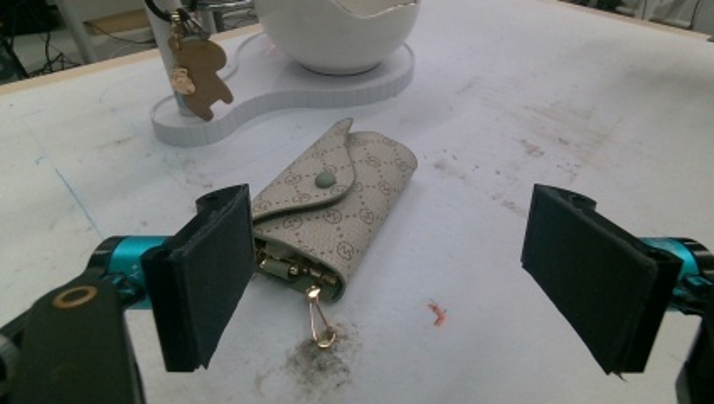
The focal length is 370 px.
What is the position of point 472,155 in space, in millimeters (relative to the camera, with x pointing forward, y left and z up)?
(257, -81, 33)

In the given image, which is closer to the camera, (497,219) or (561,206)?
(561,206)

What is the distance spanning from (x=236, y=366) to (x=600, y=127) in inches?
12.35

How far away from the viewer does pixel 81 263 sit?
7.02 inches

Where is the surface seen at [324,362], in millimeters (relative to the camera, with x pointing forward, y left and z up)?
(148, 13, -65)

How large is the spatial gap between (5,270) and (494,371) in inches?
8.99

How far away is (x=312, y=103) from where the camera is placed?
11.58 inches

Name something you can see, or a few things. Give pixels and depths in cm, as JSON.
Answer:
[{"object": "gold clip", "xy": [320, 322], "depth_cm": 16.1}, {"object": "small charm", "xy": [199, 74], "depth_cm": 22.9}, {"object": "pouch", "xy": [332, 216], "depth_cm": 17.2}]

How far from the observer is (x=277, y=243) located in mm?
161

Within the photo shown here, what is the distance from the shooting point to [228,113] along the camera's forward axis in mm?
260

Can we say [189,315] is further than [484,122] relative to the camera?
No

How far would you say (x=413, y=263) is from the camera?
0.611 feet

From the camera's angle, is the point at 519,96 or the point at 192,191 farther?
the point at 519,96

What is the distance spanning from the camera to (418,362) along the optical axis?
15.0cm

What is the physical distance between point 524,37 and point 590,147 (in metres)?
0.24

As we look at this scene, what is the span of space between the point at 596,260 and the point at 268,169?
195mm

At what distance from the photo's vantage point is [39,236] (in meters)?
0.19

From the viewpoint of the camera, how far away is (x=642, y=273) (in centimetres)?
6.7
